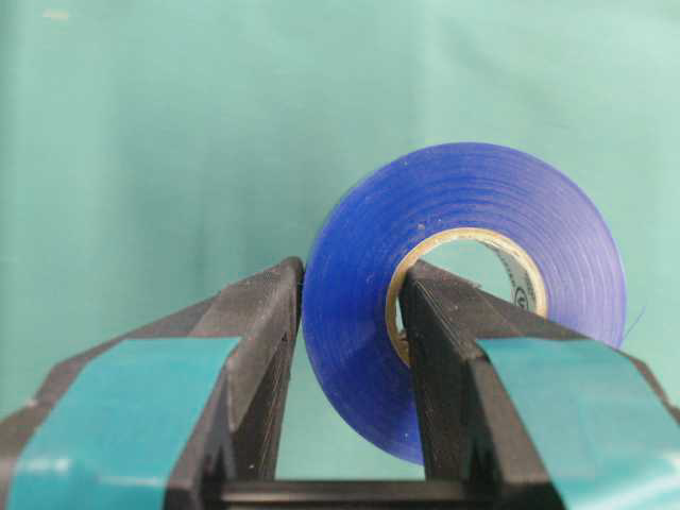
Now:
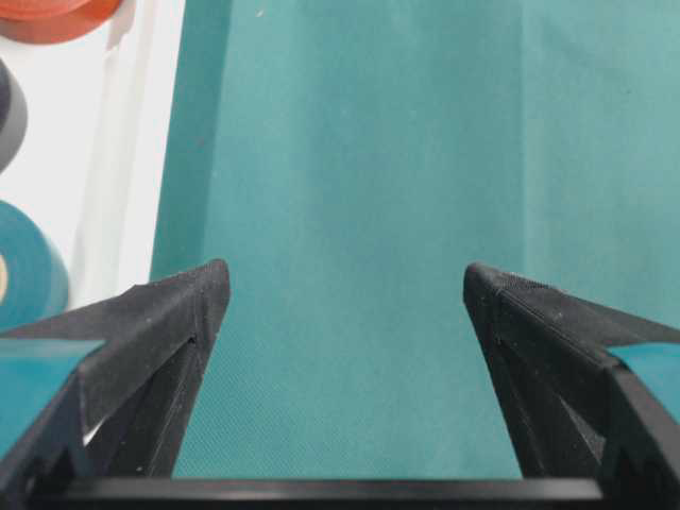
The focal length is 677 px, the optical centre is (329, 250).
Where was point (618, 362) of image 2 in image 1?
on the gripper
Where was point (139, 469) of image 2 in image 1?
on the gripper
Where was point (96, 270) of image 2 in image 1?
out of view
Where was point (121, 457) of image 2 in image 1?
on the gripper
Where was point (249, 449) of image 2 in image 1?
out of view
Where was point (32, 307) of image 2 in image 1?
out of view
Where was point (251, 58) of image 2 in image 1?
[61, 94]
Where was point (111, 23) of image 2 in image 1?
out of view
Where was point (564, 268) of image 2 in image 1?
hidden
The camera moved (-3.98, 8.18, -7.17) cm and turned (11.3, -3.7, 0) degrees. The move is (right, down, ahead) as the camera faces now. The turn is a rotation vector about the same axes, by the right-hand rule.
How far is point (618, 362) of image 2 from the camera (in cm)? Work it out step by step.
In image 1: it moves with the camera, so can't triangulate
Estimated depth: about 9.4 cm
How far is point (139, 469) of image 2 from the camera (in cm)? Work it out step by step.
In image 1: it moves with the camera, so can't triangulate
Estimated depth: about 12.4 cm
